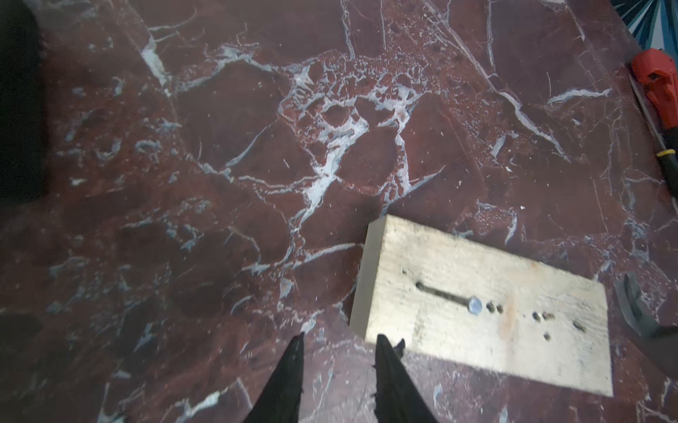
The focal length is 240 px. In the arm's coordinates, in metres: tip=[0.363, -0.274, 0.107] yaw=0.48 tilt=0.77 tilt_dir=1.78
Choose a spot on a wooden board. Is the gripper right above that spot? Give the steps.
Wooden board: pixel (410, 253)
Where the gripper would land: (309, 314)
Offset right in the image ≈ 0.065 m
Offset up in the image ≈ 0.040 m
Image right, in the arm's axes = (cos(yaw), sin(yaw)) = (cos(0.48), sin(0.48)) = (0.887, 0.462)
Image up, in the arm's axes = (-sin(yaw), cos(yaw)) = (-0.462, 0.887)
Move = offset right · image right + offset up · image up = 0.065 · (0.887, 0.462) + 0.040 · (-0.462, 0.887) = (0.039, 0.066) m
Goal = tip + move = (0.363, -0.274) + (0.039, 0.066) = (0.402, -0.208) m
Length of the move = √(0.039² + 0.066²) = 0.077 m
Lined up (within 0.02 m)? 0.077 ≥ 0.02, so no
